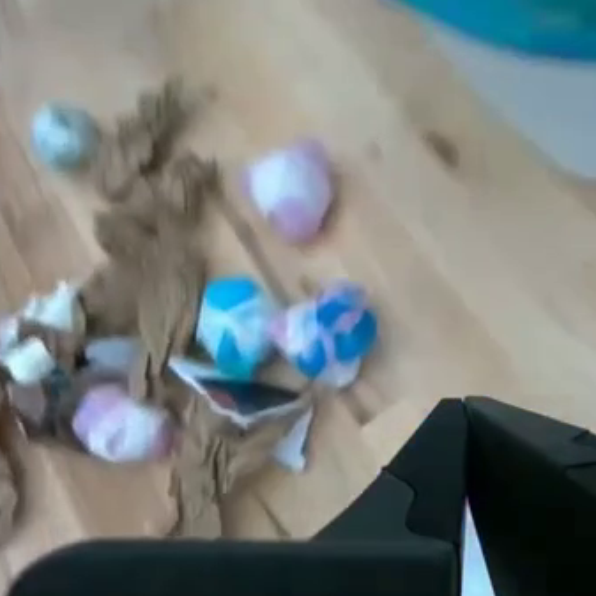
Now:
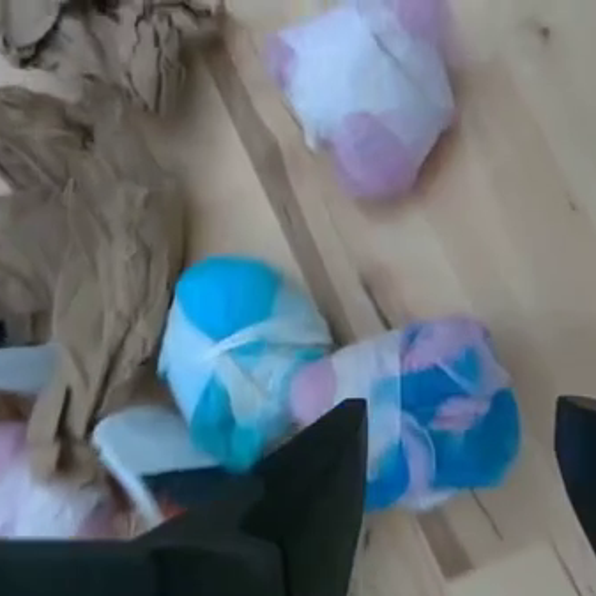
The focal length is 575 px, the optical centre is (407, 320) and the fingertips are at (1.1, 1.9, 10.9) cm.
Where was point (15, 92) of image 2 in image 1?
[115, 213]
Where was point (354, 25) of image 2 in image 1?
[280, 161]
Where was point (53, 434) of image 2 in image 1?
[144, 376]
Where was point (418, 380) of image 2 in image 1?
[325, 308]
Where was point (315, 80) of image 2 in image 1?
[264, 186]
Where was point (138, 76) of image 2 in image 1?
[176, 199]
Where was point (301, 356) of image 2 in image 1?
[270, 316]
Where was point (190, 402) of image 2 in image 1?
[215, 346]
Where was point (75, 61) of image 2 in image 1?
[142, 196]
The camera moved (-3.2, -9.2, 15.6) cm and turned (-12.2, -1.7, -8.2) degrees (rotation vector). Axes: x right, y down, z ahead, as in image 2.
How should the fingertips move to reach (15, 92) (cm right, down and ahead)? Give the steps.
Match in image 1: (115, 213)
Lens distortion: small
With the camera's turn undone = (115, 213) rotated by (12.2, 1.7, 8.2) degrees = (144, 39)
Disparity in x = 144 - 15 = 129 px
Pixels from centre = 144 - 407 = -263 px
Depth = (focal length * move right - pixels from centre * move ahead) / disparity = (575 * (-3.2) - (-263) * 15.6) / 129 = (-1840 - (-4102.8)) / 129 = 2262.8 / 129 = 17.5 cm
Right of the camera ≈ -12.1 cm
Down from the camera ≈ -7.0 cm
From the fingertips = (right, down, depth) - fingertips = (-12.1, -7.0, 17.5) - (1.1, 1.9, 10.9) = (-13.2, -8.9, 6.6) cm
Would the fingertips close on that exact spot? no
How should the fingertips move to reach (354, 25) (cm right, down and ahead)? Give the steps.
Match in image 1: (280, 161)
Lens distortion: small
With the camera's turn undone = (280, 161) rotated by (12.2, 1.7, 8.2) degrees = (322, 3)
Disparity in x = 322 - 354 = -32 px
Pixels from centre = 322 - 407 = -85 px
Depth = (focal length * move right - pixels from centre * move ahead) / disparity = (575 * (-3.2) - (-85) * 15.6) / (-32) = (-1840 - (-1326)) / (-32) = -514 / (-32) = 16.1 cm
Right of the camera = (x - centre x) * depth / focal length = (354 - 407) * 16.1 / 575 = -1.5 cm
Down from the camera = (y - centre y) * depth / focal length = (25 - 320) * 16.1 / 575 = -8.3 cm
From the fingertips = (right, down, depth) - fingertips = (-1.5, -8.3, 16.1) - (1.1, 1.9, 10.9) = (-2.6, -10.2, 5.2) cm
Would the fingertips close on that exact spot? no
